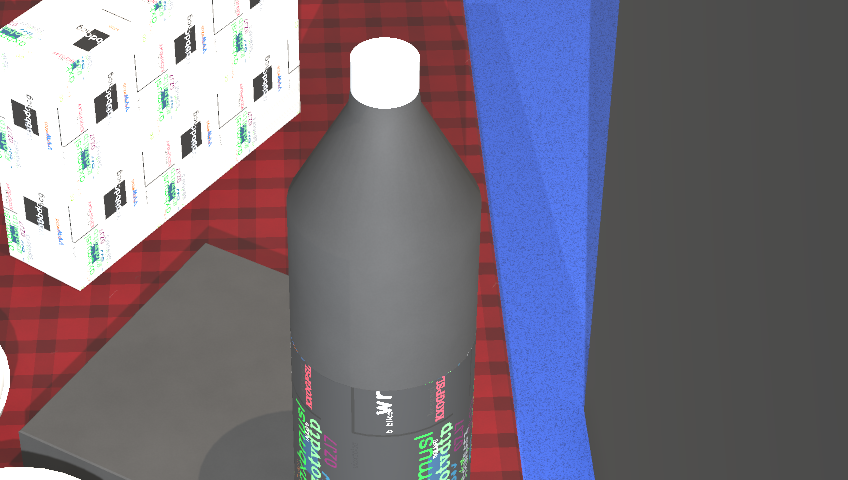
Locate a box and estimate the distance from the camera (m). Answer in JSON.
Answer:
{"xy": [182, 385], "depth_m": 1.216}

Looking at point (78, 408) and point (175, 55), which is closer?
point (78, 408)

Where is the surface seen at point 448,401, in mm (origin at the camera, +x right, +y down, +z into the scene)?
(11, 76, 1057)

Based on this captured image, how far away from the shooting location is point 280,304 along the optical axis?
1.266 meters

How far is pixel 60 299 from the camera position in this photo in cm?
131.0

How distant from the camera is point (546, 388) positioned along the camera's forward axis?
213.6 centimetres

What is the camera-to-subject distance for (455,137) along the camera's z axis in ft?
4.698

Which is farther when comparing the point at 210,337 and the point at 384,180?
the point at 210,337

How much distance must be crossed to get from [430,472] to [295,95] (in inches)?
16.47

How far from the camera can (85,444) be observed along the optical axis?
1181 millimetres

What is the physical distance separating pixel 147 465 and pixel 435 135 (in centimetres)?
28.5

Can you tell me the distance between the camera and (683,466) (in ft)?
5.134

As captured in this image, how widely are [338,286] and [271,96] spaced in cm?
42.9

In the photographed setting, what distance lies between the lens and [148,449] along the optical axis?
1.179 m

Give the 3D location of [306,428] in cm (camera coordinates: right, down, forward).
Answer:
(-5.6, 9.0, 107.7)

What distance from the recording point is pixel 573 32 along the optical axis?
8.464 ft

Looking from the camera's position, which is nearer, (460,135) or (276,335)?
(276,335)

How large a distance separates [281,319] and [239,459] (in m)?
0.109
